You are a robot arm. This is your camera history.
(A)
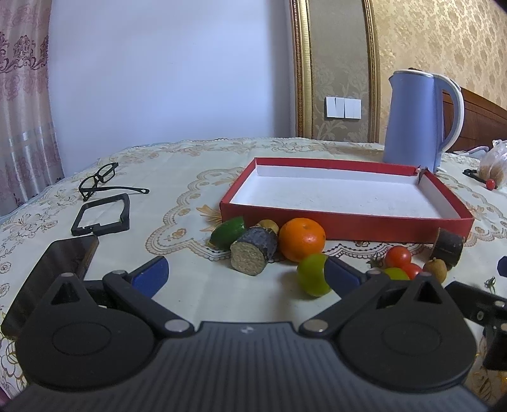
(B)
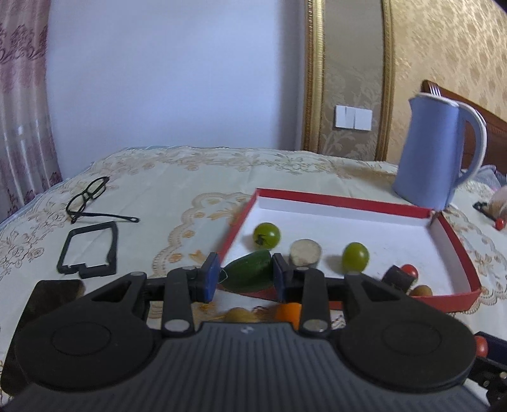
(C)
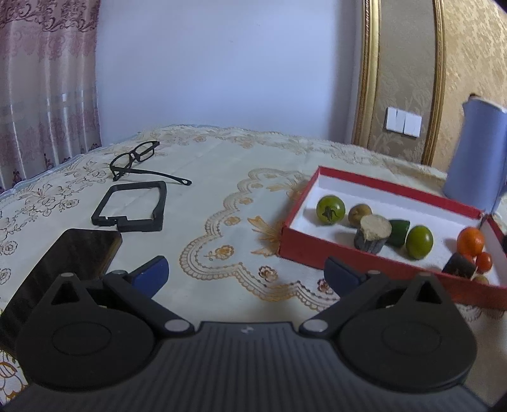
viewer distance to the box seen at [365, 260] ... 17.3 centimetres
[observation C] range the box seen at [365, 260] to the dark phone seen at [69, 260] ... 26.1 centimetres
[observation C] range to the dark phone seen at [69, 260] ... 16.9 centimetres
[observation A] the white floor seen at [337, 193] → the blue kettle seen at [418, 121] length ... 28.2 centimetres
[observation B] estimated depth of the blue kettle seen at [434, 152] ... 35.0 centimetres
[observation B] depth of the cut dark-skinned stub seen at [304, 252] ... 24.1 centimetres
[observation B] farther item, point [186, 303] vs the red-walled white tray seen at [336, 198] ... the red-walled white tray seen at [336, 198]
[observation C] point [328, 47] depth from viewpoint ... 76.6 centimetres
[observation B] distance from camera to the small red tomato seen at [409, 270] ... 21.3 centimetres
